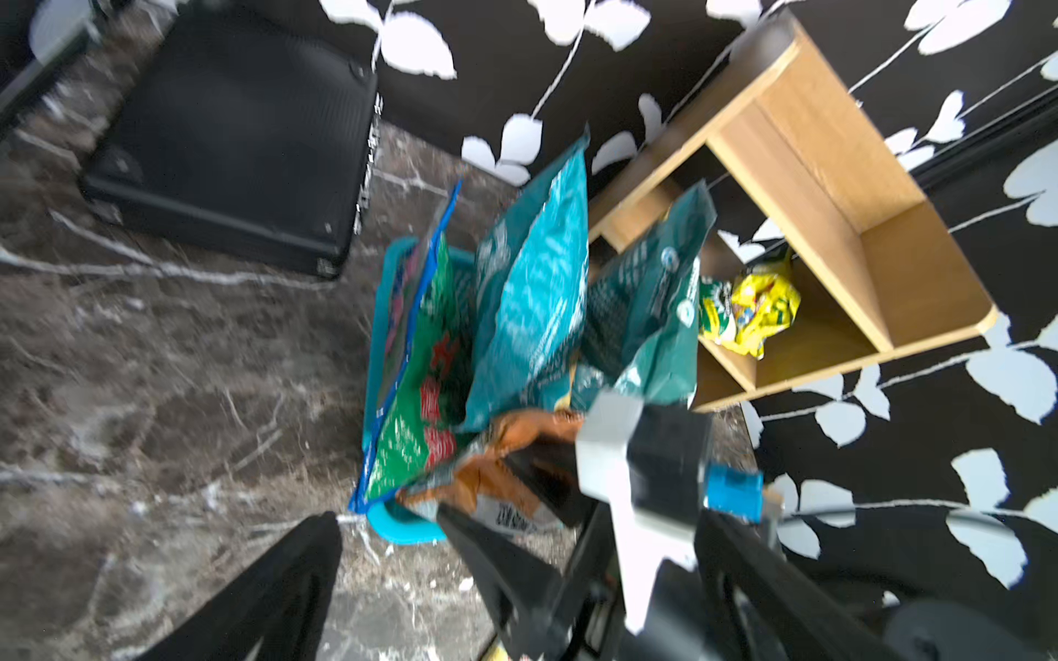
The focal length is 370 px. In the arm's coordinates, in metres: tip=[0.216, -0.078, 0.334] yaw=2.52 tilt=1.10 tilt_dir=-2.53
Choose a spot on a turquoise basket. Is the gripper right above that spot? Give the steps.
Turquoise basket: pixel (398, 526)
Where the gripper would land: (328, 547)
Error right in the image ~ 0.030 m
Error up in the image ~ 0.012 m
Image right, in the arm's axes = (cos(yaw), sin(yaw)) = (cos(2.52), sin(2.52)) = (-0.813, 0.582)
Image up, in the arm's axes = (-sin(yaw), cos(yaw)) = (-0.582, -0.813)
Move = error right * image right + error up * image up = 0.030 * (-0.813, 0.582) + 0.012 * (-0.582, -0.813) = (-0.031, 0.008) m
Target = tip + move = (0.216, -0.078) + (-0.031, 0.008) = (0.185, -0.070) m
Distance to move = sqrt((-0.031)**2 + 0.008**2) = 0.032 m
Lined up (within 0.02 m)? 0.032 >= 0.02, so no
